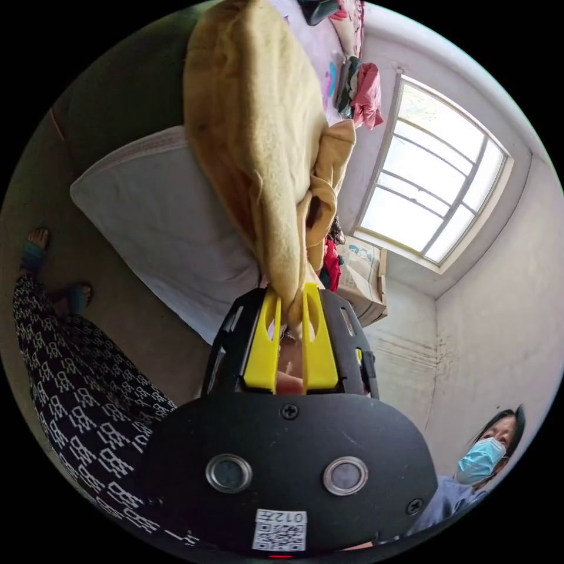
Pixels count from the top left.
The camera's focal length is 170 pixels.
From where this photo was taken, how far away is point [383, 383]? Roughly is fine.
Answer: about 1.77 m
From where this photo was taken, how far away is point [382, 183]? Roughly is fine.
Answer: about 1.79 m
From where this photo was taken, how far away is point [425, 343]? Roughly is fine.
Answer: about 2.04 m
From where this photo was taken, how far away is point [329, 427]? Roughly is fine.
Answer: about 0.04 m
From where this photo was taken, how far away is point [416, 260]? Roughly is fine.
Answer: about 2.22 m
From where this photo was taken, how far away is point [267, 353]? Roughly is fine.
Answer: about 0.07 m
